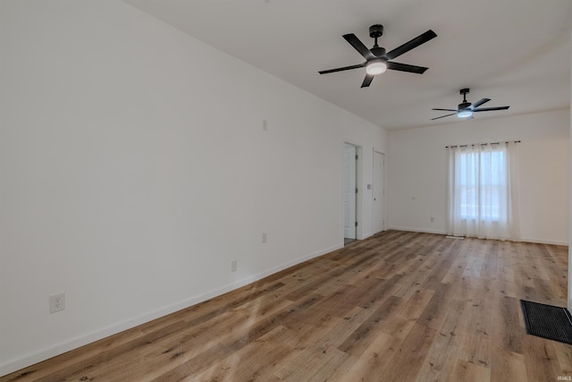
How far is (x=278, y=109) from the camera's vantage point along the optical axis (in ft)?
12.8

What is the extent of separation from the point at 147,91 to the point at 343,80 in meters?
2.62

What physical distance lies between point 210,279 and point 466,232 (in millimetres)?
6180

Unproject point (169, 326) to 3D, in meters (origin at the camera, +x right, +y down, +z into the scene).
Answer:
(-1.02, 1.19, 2.40)

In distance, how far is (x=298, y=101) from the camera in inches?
169

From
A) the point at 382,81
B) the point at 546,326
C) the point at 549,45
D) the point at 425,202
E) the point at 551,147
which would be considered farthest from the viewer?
the point at 425,202

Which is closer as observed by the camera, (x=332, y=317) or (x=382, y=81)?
(x=332, y=317)

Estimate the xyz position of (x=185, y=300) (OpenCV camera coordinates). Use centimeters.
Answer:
(-102, 110, 278)

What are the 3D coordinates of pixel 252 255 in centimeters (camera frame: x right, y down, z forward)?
(-43, 83, 352)

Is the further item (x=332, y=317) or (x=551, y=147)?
(x=551, y=147)

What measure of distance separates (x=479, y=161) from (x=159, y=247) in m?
6.85

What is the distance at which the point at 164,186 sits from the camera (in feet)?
8.51

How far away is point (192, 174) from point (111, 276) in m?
1.15

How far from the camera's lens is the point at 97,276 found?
2.18 metres

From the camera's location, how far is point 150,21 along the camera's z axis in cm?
249

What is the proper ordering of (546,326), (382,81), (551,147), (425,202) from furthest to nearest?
1. (425,202)
2. (551,147)
3. (382,81)
4. (546,326)

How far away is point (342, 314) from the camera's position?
2.64 metres

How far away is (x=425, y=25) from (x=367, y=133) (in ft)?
12.7

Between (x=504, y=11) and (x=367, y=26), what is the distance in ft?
3.74

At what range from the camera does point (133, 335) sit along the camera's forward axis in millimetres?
2270

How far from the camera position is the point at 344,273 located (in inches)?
152

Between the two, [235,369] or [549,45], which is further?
[549,45]

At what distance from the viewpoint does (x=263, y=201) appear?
3.67m
